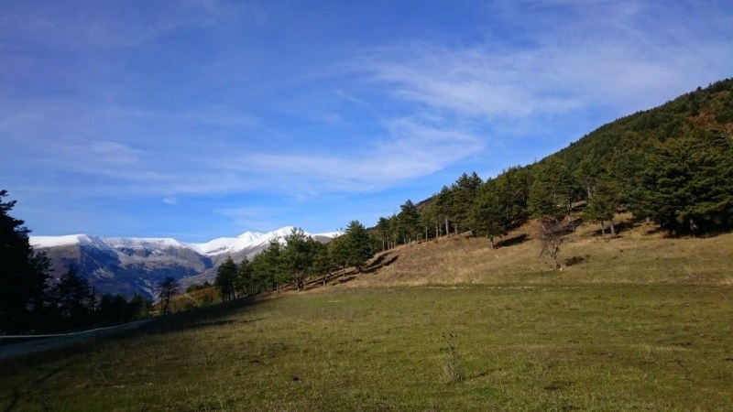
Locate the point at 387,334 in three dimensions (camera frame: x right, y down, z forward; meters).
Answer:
(1.20, 7.49, 25.22)

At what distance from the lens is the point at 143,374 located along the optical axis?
17156 millimetres

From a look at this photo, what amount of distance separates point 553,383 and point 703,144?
6281 centimetres

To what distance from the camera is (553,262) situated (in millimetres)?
60719

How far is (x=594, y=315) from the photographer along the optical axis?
27000 mm

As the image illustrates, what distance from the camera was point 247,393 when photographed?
13328 mm

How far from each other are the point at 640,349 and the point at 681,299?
16.4 m

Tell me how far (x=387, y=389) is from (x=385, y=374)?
2.34 metres

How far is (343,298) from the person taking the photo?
57.9m

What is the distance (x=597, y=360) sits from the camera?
15.5 metres

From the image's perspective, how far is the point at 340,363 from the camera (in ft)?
57.5

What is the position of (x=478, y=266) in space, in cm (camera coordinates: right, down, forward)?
(1856, 1008, 7169)

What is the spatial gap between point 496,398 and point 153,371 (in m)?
13.7

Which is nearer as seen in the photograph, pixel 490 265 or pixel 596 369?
pixel 596 369

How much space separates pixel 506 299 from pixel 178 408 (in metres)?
30.9

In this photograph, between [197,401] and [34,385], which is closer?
[197,401]

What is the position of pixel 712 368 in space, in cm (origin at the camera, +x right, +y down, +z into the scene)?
(1088, 511, 1363)

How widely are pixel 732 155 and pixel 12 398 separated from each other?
8077 cm

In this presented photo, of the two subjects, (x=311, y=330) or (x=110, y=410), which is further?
(x=311, y=330)

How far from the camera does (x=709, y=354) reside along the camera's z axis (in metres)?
15.5

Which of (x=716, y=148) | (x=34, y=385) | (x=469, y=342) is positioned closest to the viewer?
(x=34, y=385)

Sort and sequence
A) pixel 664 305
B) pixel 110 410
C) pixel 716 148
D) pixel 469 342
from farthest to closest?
pixel 716 148, pixel 664 305, pixel 469 342, pixel 110 410

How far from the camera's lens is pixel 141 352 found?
23.8 m
